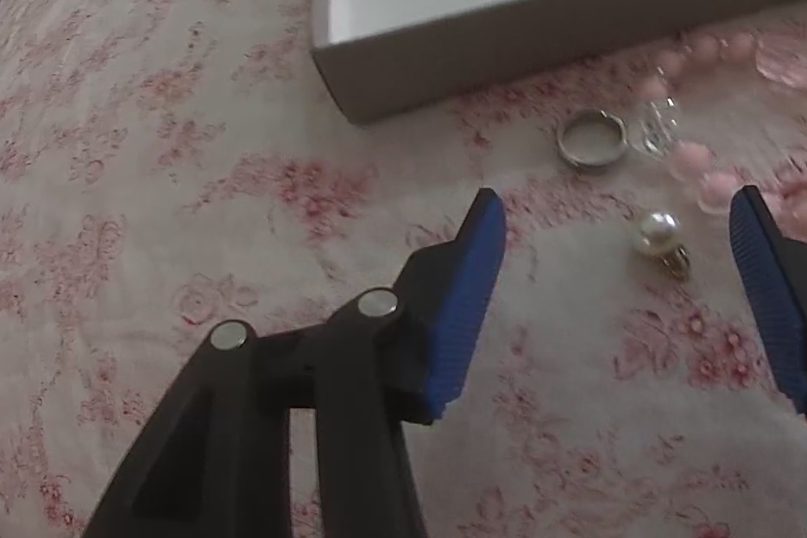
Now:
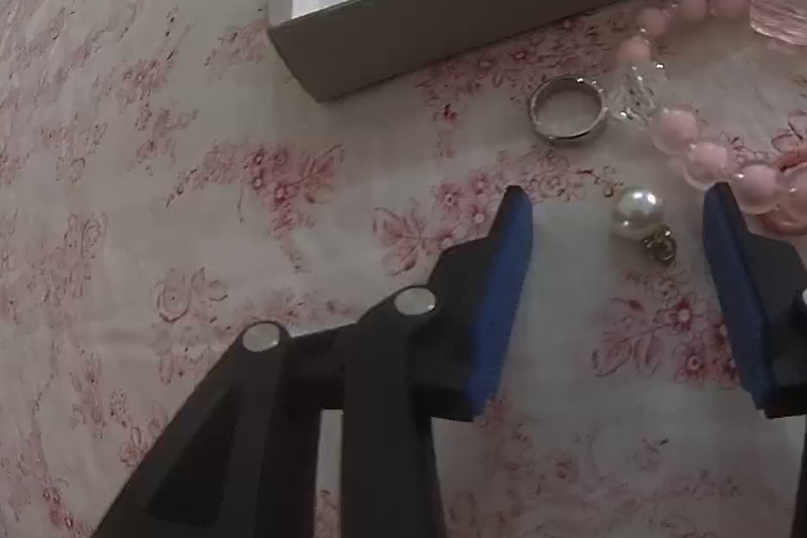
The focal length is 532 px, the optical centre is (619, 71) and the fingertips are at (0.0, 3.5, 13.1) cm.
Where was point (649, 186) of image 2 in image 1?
[666, 209]
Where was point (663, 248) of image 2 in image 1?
[677, 265]
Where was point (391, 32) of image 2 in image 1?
[429, 62]
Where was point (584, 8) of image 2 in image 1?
[604, 47]
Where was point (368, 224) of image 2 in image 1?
[401, 239]
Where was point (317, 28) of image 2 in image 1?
[356, 53]
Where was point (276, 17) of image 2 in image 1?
[317, 41]
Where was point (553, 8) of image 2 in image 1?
[575, 46]
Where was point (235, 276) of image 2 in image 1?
[265, 283]
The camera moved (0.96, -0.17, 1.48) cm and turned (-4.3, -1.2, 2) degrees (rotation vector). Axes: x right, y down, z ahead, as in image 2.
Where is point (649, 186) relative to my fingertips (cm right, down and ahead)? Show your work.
Same point in image 1: (666, 209)
Lens distortion: too large to triangulate
Estimated depth ≈ 13.2 cm
Right of the camera = (x - centre x) × depth / focal length = (649 - 619) × 13.2 / 532 = 0.7 cm
Down from the camera = (y - centre y) × depth / focal length = (186 - 71) × 13.2 / 532 = 2.9 cm
Offset = (right, down, depth) - fingertips = (0.7, 2.9, 13.2) - (0.0, 3.5, 13.1) = (0.7, -0.6, 0.1) cm
Would the fingertips close on that exact spot? yes
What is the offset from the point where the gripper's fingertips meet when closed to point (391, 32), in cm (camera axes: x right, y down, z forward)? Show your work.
Same point in image 1: (429, 62)
Lens distortion: too large to triangulate
Estimated depth ≈ 13.9 cm
Right of the camera ≈ -6.4 cm
Down from the camera ≈ -1.1 cm
Offset = (right, down, depth) - fingertips = (-6.4, -1.1, 13.9) - (0.0, 3.5, 13.1) = (-6.4, -4.6, 0.8) cm
Would the fingertips close on that exact spot? no
